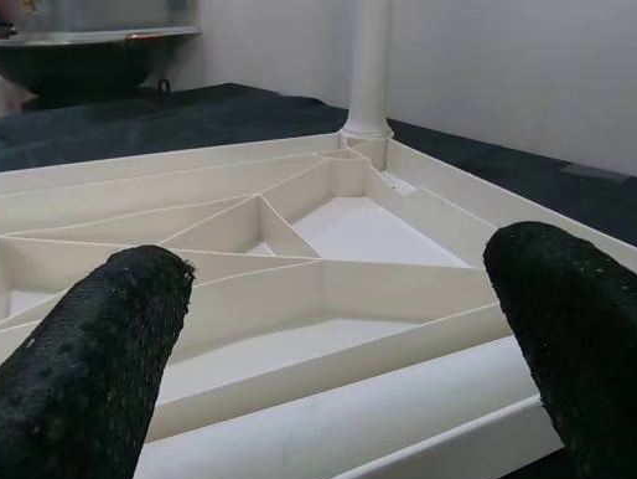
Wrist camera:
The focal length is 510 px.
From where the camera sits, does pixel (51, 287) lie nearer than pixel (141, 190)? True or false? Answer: True
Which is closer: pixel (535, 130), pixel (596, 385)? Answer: Pixel (596, 385)
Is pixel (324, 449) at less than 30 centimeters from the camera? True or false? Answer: True
